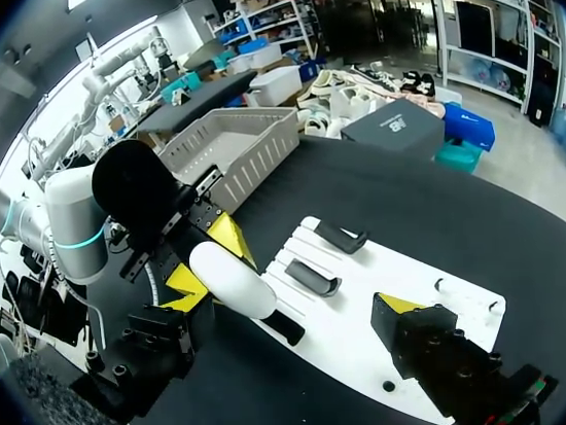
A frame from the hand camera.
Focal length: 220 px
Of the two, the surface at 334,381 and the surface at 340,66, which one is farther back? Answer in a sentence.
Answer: The surface at 340,66 sits farther back.
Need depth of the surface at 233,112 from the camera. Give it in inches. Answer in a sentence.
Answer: It's about 20.8 in away.
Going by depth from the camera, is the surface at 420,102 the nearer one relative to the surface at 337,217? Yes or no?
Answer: No
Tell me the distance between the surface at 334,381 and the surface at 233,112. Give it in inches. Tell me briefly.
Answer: Estimated: 23.6 in.
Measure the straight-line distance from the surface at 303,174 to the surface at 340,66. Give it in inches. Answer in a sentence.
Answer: It comes to 142.1 in.
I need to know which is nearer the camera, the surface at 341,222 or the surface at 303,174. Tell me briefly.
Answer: the surface at 341,222
